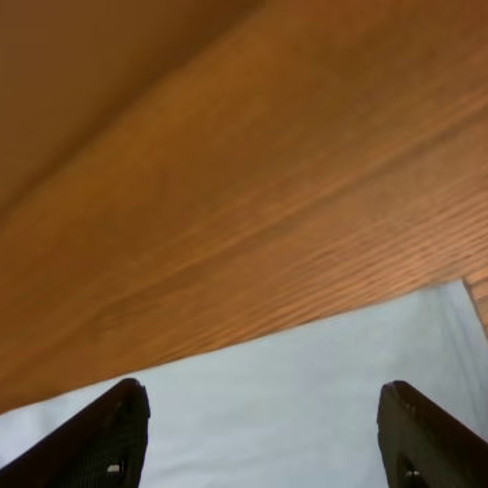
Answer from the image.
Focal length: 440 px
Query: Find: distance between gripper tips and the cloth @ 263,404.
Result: 7 inches
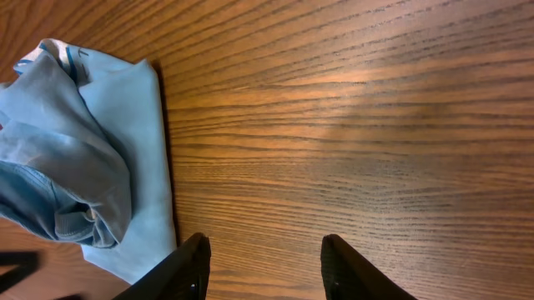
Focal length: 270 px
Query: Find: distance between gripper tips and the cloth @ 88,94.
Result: 9 inches
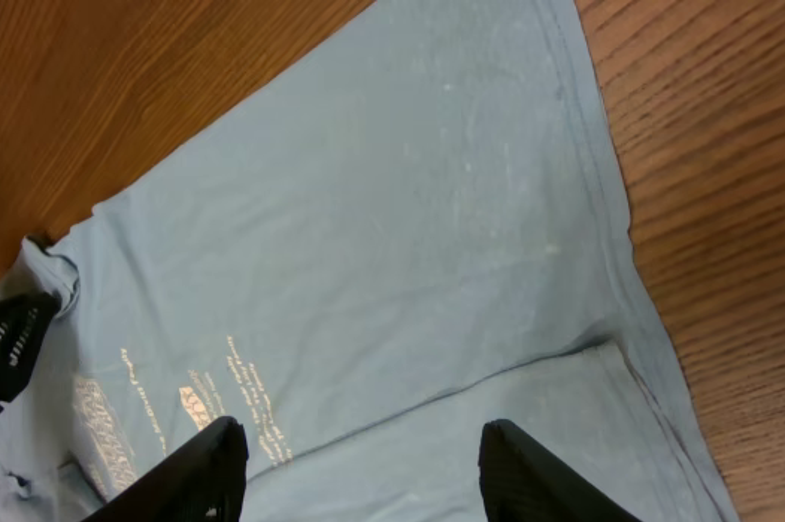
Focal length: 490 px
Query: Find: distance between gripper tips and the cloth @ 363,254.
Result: 8 inches
